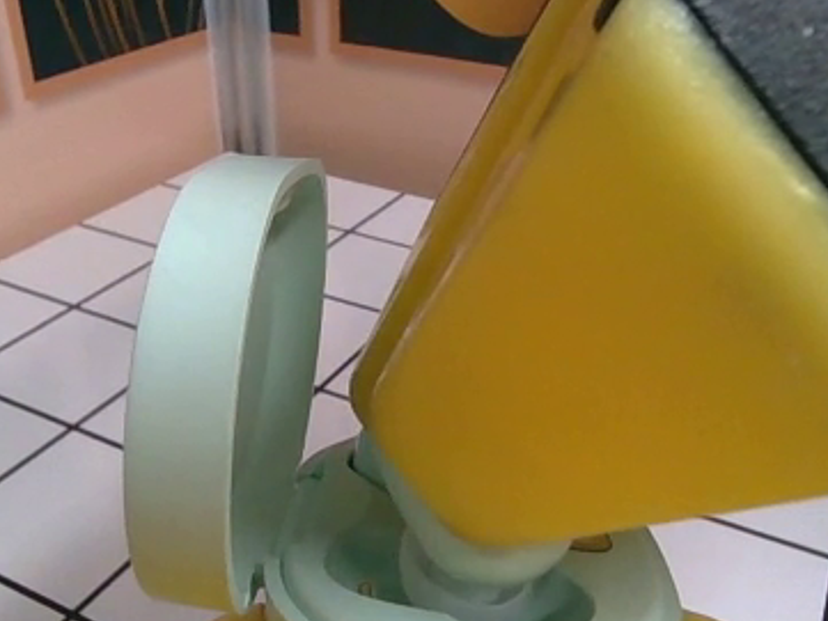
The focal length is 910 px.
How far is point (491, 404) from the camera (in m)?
0.06
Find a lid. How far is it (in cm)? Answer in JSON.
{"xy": [232, 299], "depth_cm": 7.7}
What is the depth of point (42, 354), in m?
0.57
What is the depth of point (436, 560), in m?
0.08
